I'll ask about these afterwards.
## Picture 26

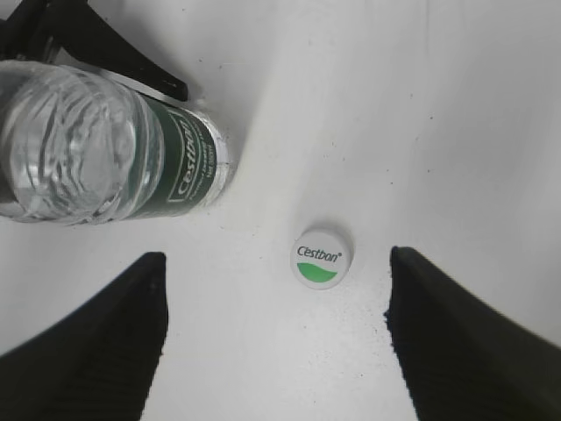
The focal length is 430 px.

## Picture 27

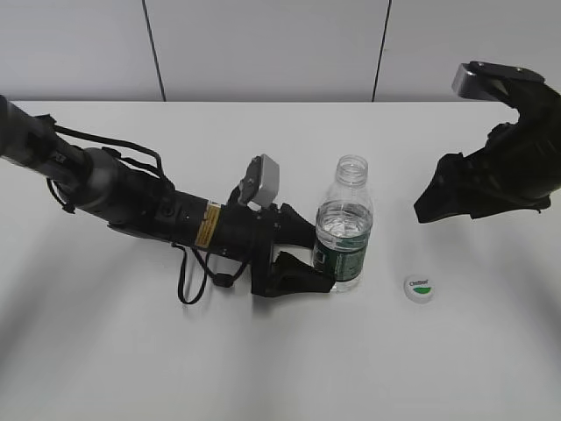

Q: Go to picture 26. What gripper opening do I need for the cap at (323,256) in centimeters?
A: Maybe 3.1 centimeters.
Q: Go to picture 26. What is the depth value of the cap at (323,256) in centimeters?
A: Close to 22.7 centimeters.
